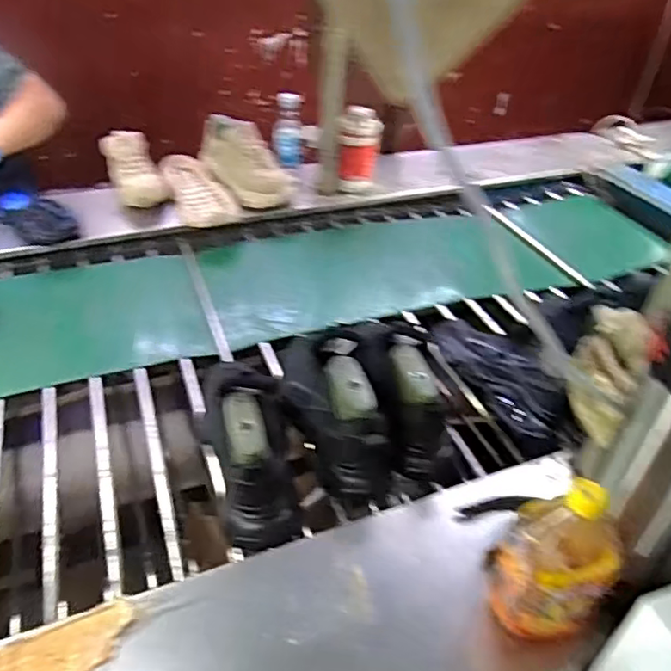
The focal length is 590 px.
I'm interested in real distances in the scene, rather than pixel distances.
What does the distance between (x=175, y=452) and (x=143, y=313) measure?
339 millimetres

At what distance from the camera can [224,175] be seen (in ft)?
5.088

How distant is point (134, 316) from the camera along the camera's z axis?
1.173 meters

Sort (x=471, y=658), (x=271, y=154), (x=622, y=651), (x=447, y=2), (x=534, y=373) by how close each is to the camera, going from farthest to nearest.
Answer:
(x=271, y=154) → (x=534, y=373) → (x=471, y=658) → (x=622, y=651) → (x=447, y=2)

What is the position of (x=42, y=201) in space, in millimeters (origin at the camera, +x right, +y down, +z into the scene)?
(-692, -316, 1400)

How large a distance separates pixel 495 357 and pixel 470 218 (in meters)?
0.784

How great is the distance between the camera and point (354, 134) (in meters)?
1.479

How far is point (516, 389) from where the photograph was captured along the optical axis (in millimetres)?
928

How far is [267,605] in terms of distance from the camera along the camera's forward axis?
641 millimetres

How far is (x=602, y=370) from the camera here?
679 millimetres

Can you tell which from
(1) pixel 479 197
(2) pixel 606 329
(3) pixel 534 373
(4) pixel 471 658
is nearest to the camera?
(4) pixel 471 658

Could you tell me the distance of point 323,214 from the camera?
4.907 ft

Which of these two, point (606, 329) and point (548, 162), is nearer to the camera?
point (606, 329)

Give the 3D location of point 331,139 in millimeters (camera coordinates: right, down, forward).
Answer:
(-10, -491, 1486)

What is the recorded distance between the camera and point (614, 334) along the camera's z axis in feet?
2.334

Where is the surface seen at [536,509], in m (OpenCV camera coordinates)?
(0.203, 0.176, 0.600)

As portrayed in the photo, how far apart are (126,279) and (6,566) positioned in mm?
602

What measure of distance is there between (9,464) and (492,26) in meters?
1.290

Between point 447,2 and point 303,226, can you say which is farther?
point 303,226

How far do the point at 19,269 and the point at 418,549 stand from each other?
104.0cm

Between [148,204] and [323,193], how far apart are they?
45.6 centimetres

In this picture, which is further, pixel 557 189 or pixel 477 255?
pixel 557 189

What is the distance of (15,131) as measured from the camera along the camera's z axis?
1427 mm
